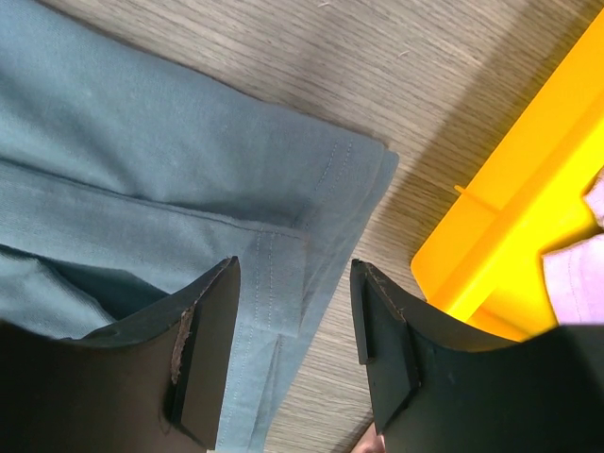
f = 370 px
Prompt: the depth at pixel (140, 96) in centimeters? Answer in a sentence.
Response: Relative to the camera, pixel (140, 96) sits at a depth of 15.2 cm.

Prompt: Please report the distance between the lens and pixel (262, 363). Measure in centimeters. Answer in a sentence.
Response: The camera's distance to pixel (262, 363) comes out to 21.3 cm.

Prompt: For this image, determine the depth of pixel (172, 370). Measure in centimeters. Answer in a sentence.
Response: Measured from the camera, pixel (172, 370) is 7.4 cm away.

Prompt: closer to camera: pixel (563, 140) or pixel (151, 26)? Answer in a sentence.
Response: Depth-wise, of pixel (563, 140) and pixel (151, 26), the nearer is pixel (563, 140).

